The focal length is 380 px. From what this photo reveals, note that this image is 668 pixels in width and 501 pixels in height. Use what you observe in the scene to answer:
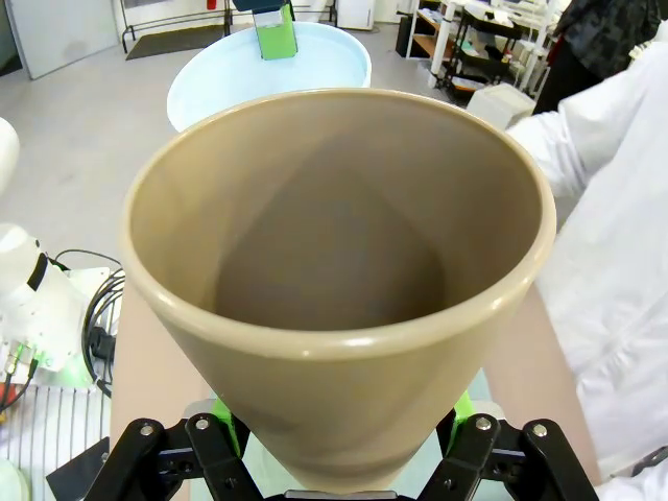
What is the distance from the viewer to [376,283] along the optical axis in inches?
5.37

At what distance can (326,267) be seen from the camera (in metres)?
0.134

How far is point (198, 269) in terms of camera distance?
0.099 m

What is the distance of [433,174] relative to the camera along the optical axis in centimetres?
10.2

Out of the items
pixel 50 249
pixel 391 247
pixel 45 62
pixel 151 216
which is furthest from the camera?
pixel 45 62

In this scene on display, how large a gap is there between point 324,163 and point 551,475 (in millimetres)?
105

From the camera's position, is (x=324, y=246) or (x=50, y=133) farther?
(x=50, y=133)

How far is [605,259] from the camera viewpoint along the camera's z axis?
1.278ft

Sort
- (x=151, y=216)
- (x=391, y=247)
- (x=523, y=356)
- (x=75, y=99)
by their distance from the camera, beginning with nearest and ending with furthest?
(x=151, y=216), (x=391, y=247), (x=523, y=356), (x=75, y=99)

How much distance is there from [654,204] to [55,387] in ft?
2.928

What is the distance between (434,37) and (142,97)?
2.294 metres

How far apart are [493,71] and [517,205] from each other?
104.19 inches

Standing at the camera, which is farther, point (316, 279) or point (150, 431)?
point (316, 279)

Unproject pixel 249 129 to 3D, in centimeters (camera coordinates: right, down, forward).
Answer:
(-2.4, -3.5, 9.7)

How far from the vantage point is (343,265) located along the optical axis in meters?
0.134

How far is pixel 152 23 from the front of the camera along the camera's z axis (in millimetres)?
2838

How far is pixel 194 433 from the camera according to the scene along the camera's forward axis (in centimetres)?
8.8

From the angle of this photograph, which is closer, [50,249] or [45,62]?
[50,249]

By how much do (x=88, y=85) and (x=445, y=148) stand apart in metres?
3.456

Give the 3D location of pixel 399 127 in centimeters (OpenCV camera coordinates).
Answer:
(1.7, -3.7, 10.1)

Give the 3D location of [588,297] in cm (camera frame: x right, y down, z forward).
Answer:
(32.8, 5.2, 42.1)

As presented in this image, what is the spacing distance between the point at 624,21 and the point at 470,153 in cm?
198.1

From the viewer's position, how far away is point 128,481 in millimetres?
68
